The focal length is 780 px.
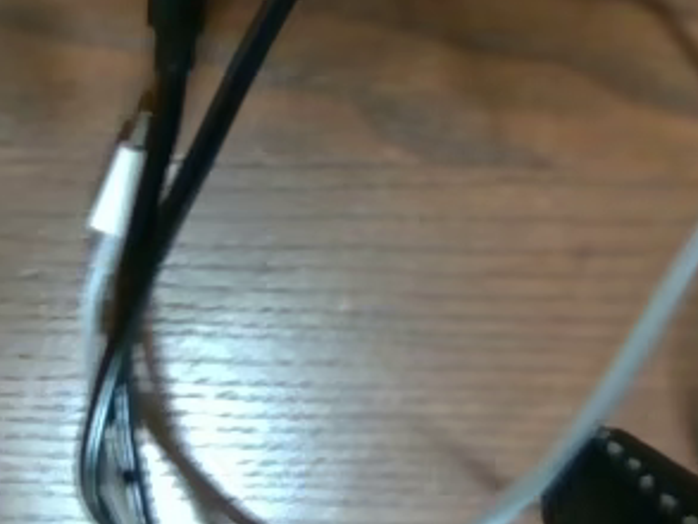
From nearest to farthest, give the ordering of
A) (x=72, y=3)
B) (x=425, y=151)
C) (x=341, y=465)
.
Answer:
1. (x=72, y=3)
2. (x=425, y=151)
3. (x=341, y=465)

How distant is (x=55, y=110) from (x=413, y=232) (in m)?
0.071

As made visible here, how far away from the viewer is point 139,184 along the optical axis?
135 millimetres

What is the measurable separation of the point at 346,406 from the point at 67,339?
2.29 inches

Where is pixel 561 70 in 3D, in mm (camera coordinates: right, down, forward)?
(39, -36, 147)

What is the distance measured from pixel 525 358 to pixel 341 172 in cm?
5.7

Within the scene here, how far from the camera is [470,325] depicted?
0.162 metres

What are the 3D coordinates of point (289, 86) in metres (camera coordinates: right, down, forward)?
(-0.011, -0.032, 0.138)

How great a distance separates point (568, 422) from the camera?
0.175 meters

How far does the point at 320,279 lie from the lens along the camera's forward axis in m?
0.153

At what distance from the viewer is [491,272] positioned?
15.9 cm

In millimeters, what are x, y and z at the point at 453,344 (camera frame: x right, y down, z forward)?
(21, 17, 163)

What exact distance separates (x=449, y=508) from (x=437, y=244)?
6.2 cm

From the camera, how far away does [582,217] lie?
0.158m

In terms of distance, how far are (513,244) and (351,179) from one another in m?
0.036

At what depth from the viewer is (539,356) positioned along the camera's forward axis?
16.8cm

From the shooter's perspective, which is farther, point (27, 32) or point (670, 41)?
point (670, 41)

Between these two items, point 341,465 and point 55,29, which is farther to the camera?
point 341,465

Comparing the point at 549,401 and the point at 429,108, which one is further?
the point at 549,401

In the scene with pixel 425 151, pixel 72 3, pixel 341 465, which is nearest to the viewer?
pixel 72 3

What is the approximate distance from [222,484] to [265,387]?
0.080 feet

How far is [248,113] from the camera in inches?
5.46

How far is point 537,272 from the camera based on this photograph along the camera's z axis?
0.161 metres
